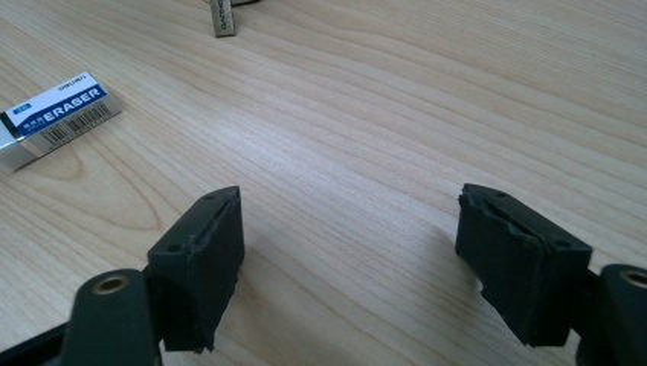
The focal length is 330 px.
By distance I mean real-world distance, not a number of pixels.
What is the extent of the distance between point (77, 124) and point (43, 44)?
0.218 ft

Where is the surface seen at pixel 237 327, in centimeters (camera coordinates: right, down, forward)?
(-2.5, 4.2, 9.5)

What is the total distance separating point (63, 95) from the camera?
0.407 feet

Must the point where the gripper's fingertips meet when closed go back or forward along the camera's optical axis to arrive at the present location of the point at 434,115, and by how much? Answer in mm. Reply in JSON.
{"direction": "forward", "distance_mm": 23}

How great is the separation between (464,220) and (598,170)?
3.01 inches

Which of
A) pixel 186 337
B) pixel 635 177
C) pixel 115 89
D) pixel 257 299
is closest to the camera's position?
pixel 186 337

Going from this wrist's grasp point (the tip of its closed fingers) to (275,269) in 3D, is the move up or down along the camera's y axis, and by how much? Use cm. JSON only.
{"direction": "down", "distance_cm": 2.0}

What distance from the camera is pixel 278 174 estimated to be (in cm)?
12.1

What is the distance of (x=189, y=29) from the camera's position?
0.535 ft

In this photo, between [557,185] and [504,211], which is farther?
[557,185]

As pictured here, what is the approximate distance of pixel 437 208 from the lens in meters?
0.114

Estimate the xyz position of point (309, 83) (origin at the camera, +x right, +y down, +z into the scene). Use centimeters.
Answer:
(-0.6, -4.3, 14.4)

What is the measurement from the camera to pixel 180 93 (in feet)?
0.463

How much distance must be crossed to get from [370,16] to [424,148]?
8.5cm

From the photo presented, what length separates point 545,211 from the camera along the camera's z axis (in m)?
0.114

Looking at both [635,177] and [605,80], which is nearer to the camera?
[635,177]

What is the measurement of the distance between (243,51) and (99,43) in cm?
7.0

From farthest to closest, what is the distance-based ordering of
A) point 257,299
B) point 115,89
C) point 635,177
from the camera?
point 115,89, point 635,177, point 257,299

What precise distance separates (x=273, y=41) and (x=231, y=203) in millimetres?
105

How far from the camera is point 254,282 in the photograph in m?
0.101

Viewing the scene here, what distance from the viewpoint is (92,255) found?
0.105m

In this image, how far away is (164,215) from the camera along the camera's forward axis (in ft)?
0.369

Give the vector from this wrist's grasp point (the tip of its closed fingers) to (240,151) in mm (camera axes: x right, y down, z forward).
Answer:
(-40, -18, 14)

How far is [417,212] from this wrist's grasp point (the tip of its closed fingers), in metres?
0.024

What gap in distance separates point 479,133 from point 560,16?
0.096 meters

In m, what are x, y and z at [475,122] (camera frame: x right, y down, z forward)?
(0.061, -0.024, 0.133)

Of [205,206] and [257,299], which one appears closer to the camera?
[205,206]
